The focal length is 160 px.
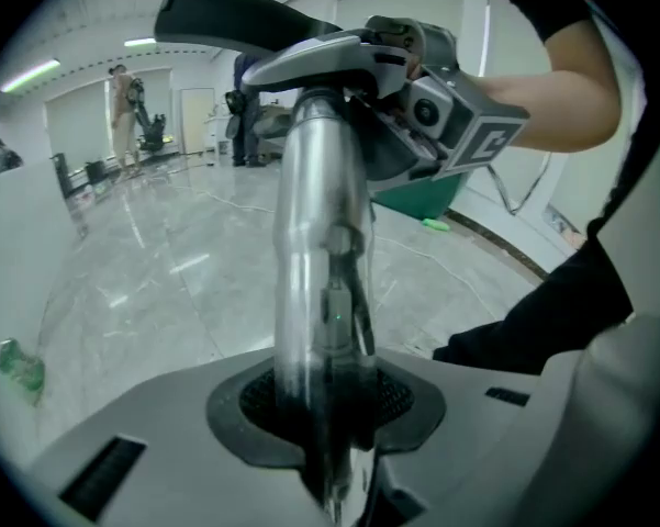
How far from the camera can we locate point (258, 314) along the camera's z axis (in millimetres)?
393

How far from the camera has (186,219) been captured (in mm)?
666

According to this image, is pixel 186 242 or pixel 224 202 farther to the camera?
pixel 224 202

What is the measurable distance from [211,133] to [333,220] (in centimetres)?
428.3

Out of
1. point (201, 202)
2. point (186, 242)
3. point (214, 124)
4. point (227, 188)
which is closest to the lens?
point (186, 242)

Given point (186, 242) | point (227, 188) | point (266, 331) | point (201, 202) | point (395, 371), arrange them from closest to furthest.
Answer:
point (395, 371) → point (266, 331) → point (186, 242) → point (201, 202) → point (227, 188)

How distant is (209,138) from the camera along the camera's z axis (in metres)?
2.551

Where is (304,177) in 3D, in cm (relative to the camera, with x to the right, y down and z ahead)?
(-1.3, -4.5, 8.1)

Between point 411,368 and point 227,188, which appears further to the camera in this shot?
point 227,188

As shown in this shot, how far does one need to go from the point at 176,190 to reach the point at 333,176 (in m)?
1.586

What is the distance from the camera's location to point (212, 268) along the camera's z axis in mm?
472

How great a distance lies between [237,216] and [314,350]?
86.3 centimetres

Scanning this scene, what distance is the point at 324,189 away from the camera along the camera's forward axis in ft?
0.258

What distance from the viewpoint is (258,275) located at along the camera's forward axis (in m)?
0.493

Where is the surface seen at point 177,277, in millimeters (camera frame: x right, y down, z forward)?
(-486, 45, 412)

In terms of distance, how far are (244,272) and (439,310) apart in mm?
663

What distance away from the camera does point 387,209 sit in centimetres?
116.9

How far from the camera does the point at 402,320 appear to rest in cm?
45.6

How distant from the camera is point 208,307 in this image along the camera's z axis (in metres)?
0.369

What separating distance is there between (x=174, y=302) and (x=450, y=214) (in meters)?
1.925

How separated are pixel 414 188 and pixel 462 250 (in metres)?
0.530

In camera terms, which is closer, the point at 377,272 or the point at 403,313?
the point at 403,313

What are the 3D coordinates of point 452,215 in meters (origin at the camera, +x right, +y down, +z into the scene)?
(1.146, -0.441, 1.324)
